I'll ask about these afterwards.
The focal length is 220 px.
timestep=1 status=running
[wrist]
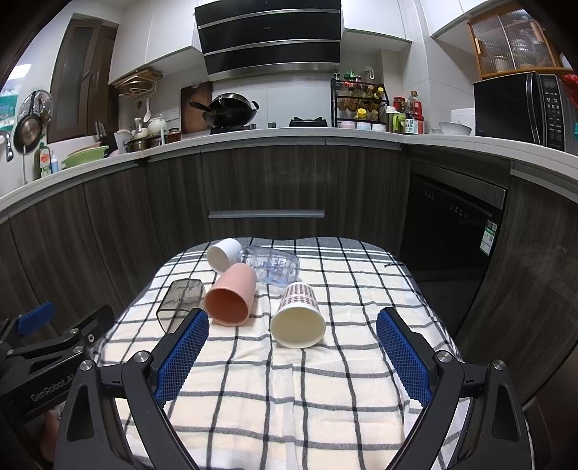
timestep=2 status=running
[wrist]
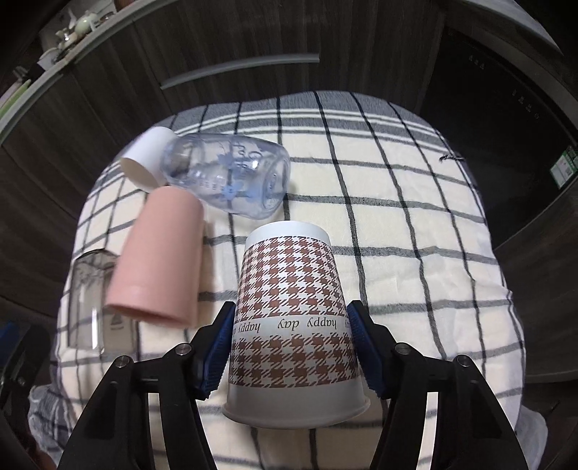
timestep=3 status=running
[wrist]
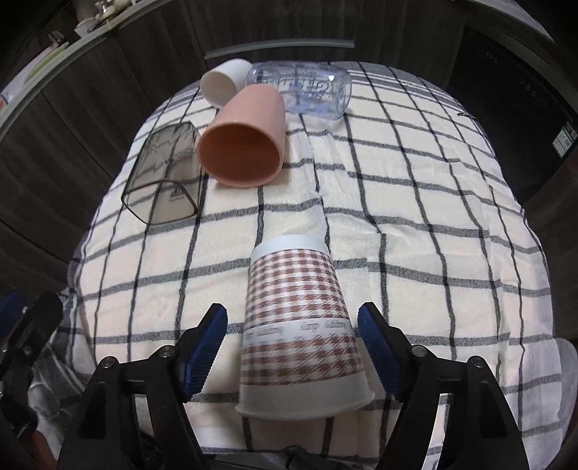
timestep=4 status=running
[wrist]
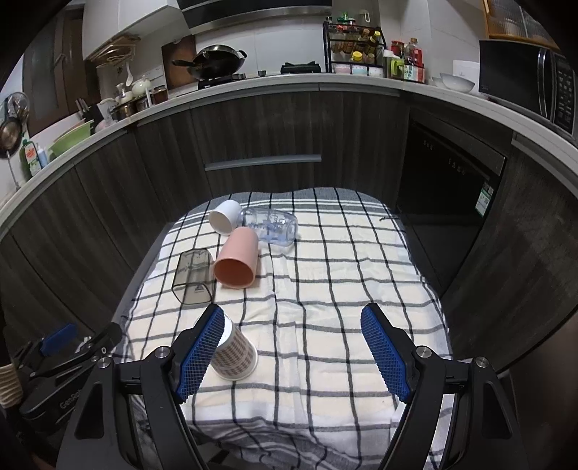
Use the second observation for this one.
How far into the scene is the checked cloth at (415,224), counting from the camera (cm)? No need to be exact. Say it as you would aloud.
twenty centimetres

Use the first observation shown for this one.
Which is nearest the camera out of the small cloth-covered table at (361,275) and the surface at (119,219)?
the small cloth-covered table at (361,275)

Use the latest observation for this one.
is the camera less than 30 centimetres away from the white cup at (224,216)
nope

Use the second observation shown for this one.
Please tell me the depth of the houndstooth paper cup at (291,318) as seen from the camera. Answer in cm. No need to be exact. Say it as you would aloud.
eight centimetres

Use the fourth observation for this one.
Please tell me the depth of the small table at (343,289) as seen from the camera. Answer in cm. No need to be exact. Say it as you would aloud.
thirty-seven centimetres

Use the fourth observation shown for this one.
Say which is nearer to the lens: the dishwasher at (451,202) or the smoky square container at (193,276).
the smoky square container

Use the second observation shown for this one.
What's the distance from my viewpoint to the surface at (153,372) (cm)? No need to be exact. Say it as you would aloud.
six centimetres

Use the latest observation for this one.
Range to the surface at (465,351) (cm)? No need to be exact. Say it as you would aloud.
forty-seven centimetres

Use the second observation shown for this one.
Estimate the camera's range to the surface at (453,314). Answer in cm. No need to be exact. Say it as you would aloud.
fifteen centimetres

